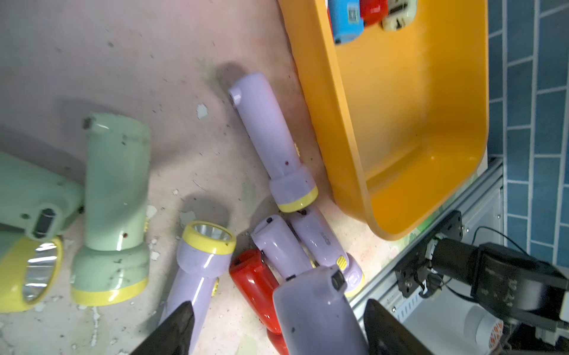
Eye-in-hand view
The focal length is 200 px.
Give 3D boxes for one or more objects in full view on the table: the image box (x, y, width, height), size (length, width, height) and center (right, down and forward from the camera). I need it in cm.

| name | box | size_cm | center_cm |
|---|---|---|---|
| green flashlight | [71, 114, 80, 192] | [11.5, 4.1, 4.5] | [-12.1, 1.9, 14.1] |

